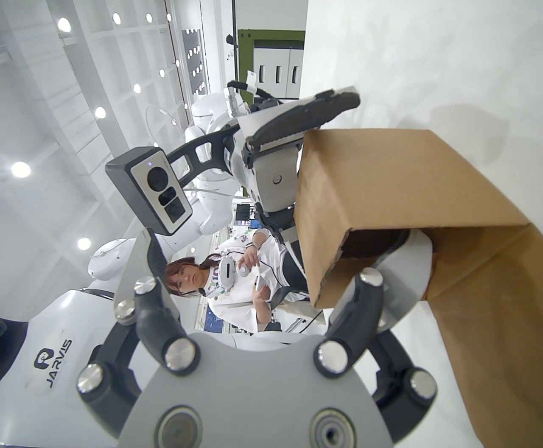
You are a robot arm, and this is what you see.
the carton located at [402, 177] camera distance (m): 0.090
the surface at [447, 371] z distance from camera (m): 0.107
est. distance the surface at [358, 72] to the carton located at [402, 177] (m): 0.173
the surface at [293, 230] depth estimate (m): 0.180
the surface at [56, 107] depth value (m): 3.235
